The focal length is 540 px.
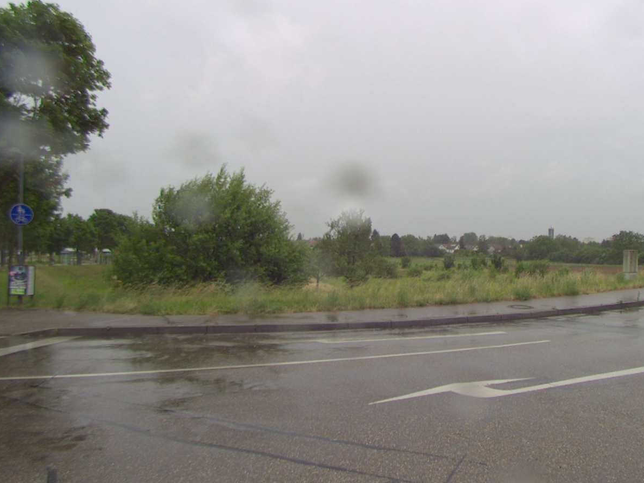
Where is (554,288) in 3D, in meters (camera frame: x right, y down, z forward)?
(7.88, 1.53, 17.49)

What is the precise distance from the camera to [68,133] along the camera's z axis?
1909 cm

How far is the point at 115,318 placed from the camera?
12.7 m

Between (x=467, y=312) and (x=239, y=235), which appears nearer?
(x=467, y=312)

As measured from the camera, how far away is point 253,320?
12.0m

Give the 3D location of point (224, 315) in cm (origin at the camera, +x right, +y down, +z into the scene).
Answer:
(-235, 176, 1342)

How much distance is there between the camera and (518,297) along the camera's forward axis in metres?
15.7

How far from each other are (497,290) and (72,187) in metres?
17.0

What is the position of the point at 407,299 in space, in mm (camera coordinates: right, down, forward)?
(2353, 1520, 14577)

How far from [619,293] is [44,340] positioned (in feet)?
54.0

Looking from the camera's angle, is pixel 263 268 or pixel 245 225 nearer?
pixel 263 268

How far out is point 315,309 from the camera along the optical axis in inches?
547

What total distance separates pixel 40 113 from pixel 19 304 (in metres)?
6.55

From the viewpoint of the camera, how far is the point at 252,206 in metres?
23.3

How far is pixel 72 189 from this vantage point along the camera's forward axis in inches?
889

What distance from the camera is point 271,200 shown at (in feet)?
84.2

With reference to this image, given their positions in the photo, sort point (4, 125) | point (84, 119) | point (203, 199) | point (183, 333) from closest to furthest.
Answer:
point (183, 333) → point (4, 125) → point (84, 119) → point (203, 199)

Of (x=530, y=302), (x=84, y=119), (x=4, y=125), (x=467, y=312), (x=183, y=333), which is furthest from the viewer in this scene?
(x=84, y=119)

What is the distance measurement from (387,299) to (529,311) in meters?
3.81

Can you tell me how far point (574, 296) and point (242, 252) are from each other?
41.9 ft

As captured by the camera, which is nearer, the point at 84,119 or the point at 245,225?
the point at 84,119

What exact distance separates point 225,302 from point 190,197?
11142 mm

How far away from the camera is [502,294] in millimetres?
15831
